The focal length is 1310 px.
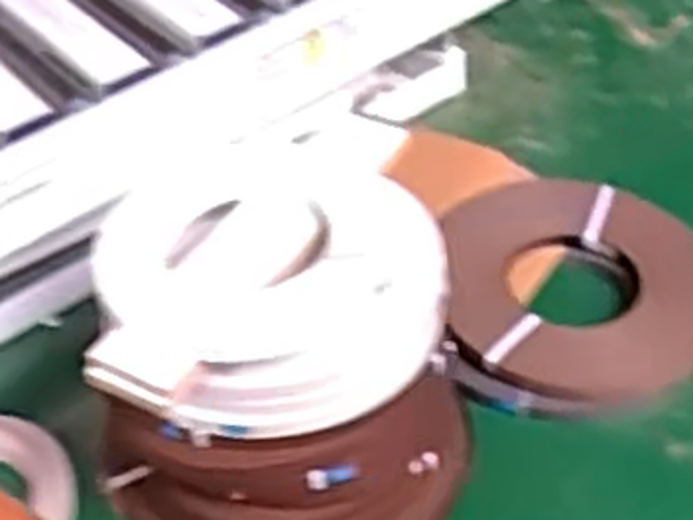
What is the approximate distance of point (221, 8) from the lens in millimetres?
1979

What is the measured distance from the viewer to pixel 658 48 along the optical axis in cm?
245.9

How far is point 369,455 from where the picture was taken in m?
1.541

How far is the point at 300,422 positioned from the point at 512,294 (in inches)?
19.67

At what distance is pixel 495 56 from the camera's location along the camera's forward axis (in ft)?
8.253

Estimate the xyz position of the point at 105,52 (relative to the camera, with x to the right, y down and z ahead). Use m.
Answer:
(-0.365, -0.314, 1.948)

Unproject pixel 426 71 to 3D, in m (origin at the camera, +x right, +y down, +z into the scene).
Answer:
(0.138, -0.326, 2.269)

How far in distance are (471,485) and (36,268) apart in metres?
0.712

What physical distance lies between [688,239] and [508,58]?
709mm

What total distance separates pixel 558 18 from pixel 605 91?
0.304 m

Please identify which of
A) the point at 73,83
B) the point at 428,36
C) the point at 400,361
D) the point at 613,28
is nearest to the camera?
the point at 400,361

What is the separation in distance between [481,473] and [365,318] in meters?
0.325

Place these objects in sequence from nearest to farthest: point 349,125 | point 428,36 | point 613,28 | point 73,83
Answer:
point 349,125 < point 73,83 < point 428,36 < point 613,28

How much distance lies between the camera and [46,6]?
1999mm

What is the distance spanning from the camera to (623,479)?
1.666m

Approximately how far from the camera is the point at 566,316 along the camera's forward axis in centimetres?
185.5

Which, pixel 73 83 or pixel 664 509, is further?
pixel 73 83

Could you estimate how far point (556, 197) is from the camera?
1.991 meters

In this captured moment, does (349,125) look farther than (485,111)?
No

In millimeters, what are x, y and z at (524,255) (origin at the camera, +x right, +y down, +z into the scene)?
(259, -8, 1935)

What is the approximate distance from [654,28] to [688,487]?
3.640ft

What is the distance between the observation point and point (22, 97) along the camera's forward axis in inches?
74.18

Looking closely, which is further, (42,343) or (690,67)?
(690,67)
